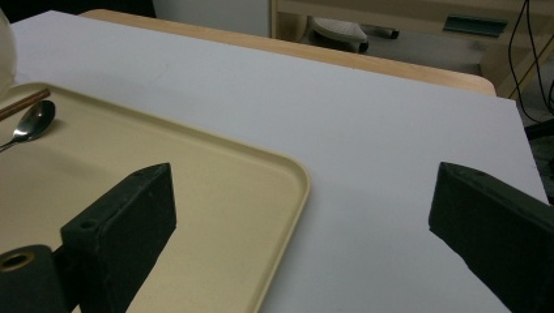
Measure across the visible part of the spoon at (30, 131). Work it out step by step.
Physical size ≈ 2.1 cm
Edges: (20, 121), (36, 137)
Size in pixels = √((36 - 20)² + (137 - 121)²) = 23 px
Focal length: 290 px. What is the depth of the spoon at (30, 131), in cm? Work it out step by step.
Depth = focal length · physical size / size in pixels = 290 · 2.1 / 23 = 26.5 cm
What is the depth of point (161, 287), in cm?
18.5
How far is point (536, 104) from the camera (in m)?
1.53
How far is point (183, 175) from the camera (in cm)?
25.3
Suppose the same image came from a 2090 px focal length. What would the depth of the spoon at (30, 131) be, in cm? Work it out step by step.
Depth = focal length · physical size / size in pixels = 2090 · 2.1 / 23 = 190.8 cm
